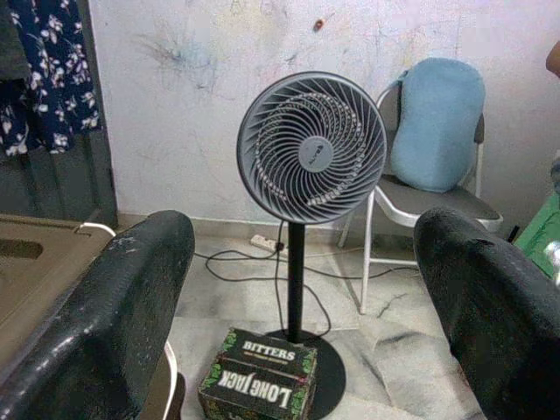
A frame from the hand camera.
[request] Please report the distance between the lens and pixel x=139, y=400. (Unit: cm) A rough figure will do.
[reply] Looks like 7 centimetres.
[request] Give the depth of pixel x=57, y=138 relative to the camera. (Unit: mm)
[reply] I'd say 807 millimetres.
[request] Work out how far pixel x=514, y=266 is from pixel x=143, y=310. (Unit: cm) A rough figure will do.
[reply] 7 centimetres
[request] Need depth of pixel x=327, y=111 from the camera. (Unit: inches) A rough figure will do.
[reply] Approximately 24 inches.
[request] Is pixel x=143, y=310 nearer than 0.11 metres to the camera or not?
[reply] yep
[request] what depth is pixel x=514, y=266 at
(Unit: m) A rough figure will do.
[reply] Looks like 0.07 metres.
